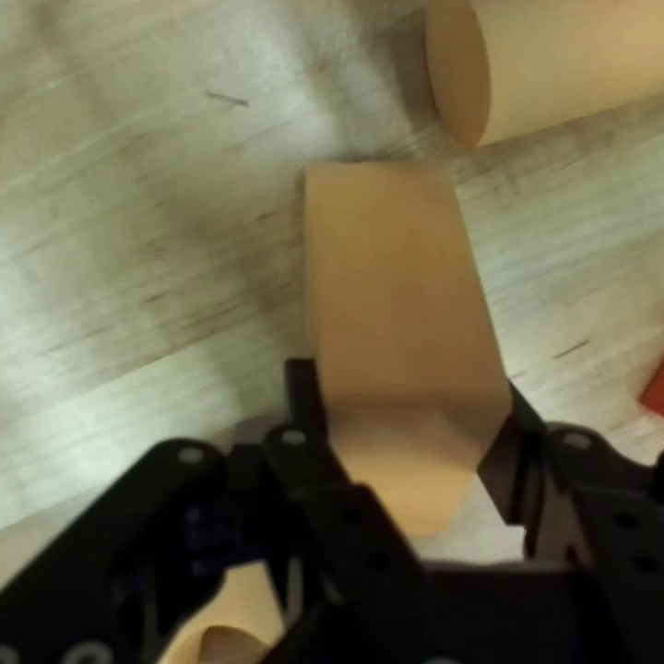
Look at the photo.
Looking from the bottom of the picture upward, is the wooden cylinder at pixel (537, 61) seen later than the plain wooden block at pixel (402, 333)?
A. yes
B. no
-> A. yes
Which way would a fan aimed from the wooden cylinder at pixel (537, 61) at the plain wooden block at pixel (402, 333) push the air, left or right as seen by the camera?
A. left
B. right
-> A. left
Using only one horizontal arrow key, which one, left or right, walks a crosshair from the wooden cylinder at pixel (537, 61) onto the plain wooden block at pixel (402, 333)?
A. right
B. left
-> B. left
